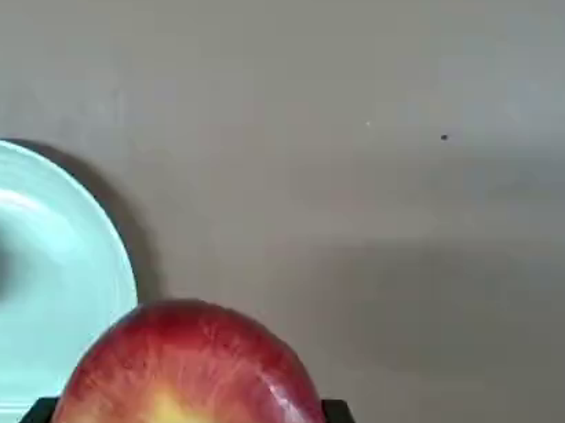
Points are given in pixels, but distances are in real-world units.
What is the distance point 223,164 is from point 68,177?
0.090 meters

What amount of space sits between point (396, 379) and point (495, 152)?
0.147 metres

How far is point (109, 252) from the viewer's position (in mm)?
305

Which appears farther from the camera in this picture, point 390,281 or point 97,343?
point 390,281

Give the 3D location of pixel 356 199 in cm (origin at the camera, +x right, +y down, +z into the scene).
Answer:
(4.3, -0.7, 32.3)

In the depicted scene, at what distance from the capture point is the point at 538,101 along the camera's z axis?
12.51 inches

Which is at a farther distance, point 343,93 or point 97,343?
point 343,93

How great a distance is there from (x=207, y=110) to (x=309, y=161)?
6.7 centimetres

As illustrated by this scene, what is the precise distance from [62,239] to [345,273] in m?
0.174

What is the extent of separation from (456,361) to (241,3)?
9.77 inches

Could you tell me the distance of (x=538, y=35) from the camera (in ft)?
1.030

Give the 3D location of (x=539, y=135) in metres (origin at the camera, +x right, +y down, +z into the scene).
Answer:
(0.143, -0.042, 0.320)

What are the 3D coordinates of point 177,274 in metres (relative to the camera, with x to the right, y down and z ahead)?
(-0.066, 0.039, 0.327)

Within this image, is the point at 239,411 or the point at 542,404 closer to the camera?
the point at 239,411

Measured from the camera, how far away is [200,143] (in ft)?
1.045

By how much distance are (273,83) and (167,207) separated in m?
0.097

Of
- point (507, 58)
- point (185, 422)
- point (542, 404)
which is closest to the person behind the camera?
point (185, 422)

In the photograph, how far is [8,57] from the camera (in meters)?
0.313

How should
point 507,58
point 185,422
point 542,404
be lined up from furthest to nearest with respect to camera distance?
point 542,404, point 507,58, point 185,422

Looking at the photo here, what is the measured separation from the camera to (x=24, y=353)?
325 millimetres

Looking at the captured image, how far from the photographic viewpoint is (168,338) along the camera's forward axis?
121 millimetres

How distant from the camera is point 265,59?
0.314 m

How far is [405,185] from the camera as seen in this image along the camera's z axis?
32.2cm
